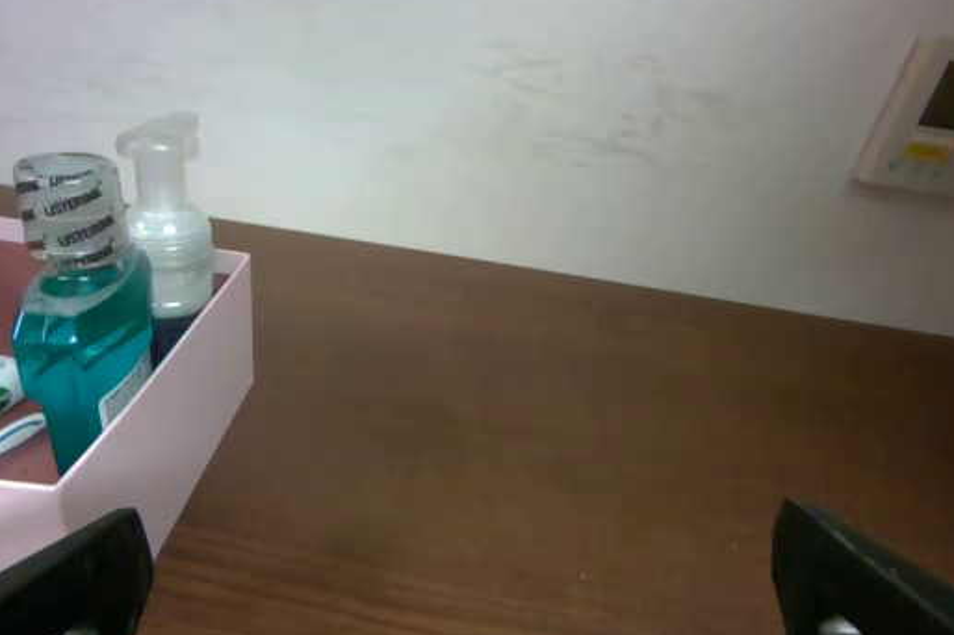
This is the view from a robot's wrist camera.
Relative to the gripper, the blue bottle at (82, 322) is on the left.
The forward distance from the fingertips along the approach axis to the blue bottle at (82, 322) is 12 cm.
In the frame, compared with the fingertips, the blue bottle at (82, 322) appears higher.
